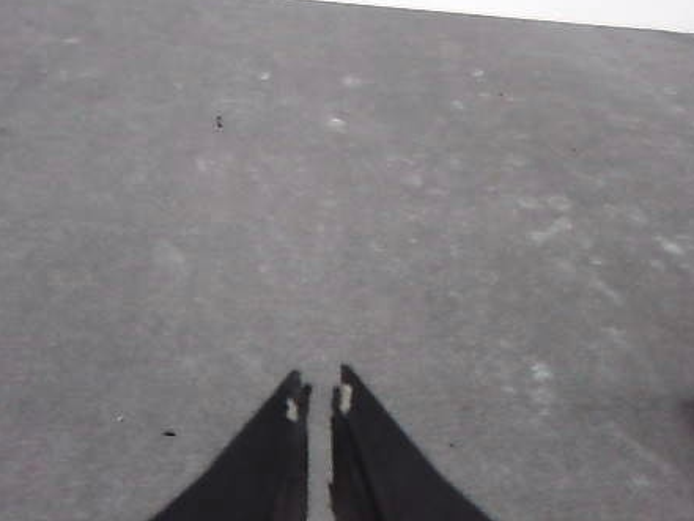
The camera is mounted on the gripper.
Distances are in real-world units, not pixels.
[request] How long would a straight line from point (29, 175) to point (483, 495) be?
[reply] approximately 0.276 m
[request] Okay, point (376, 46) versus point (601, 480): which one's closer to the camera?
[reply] point (601, 480)
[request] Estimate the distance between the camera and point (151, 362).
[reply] approximately 0.279 m
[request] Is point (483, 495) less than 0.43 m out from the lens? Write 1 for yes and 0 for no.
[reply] 1
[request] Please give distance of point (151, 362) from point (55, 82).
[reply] approximately 0.272 m
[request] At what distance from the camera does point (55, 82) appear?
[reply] approximately 0.466 m
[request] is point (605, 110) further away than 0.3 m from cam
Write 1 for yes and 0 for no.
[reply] 1
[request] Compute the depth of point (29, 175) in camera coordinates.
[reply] approximately 0.373 m
